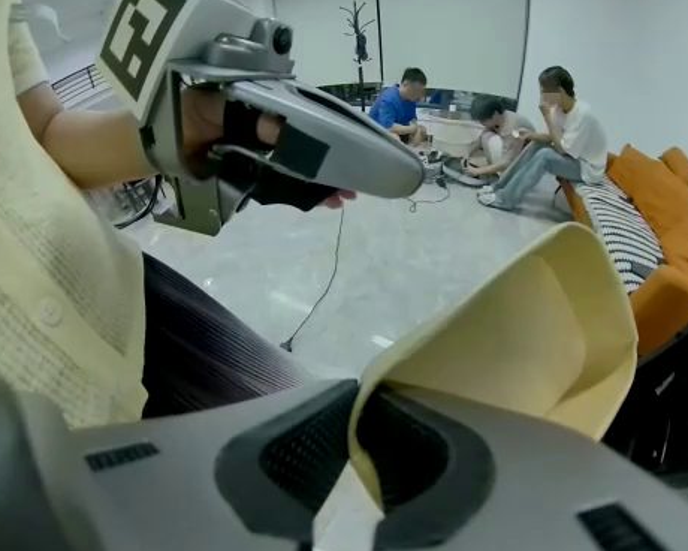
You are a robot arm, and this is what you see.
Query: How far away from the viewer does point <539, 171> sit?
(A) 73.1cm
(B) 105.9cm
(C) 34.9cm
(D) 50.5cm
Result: B
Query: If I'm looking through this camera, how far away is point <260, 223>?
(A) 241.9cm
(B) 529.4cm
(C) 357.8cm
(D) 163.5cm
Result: D
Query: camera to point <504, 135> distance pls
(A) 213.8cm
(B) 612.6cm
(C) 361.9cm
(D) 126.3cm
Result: D
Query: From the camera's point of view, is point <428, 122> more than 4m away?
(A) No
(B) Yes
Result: A
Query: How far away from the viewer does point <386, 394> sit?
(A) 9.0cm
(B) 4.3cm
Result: A
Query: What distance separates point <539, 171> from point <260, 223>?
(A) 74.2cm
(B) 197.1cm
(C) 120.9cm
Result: B
